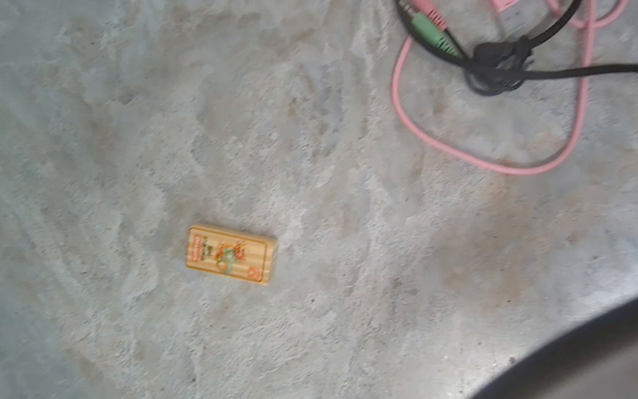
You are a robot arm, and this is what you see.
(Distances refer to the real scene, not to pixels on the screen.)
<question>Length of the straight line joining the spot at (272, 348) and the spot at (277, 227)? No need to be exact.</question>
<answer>Roughly 3 in</answer>
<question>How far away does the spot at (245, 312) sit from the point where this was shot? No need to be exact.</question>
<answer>Roughly 11 in</answer>
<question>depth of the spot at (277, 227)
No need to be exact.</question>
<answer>Roughly 10 in</answer>
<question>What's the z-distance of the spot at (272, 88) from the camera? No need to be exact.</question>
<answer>Roughly 10 in</answer>
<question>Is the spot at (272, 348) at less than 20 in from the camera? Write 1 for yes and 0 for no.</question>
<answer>1</answer>
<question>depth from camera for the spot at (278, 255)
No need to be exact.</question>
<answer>Roughly 10 in</answer>
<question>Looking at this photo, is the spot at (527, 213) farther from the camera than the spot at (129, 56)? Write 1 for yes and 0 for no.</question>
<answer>0</answer>
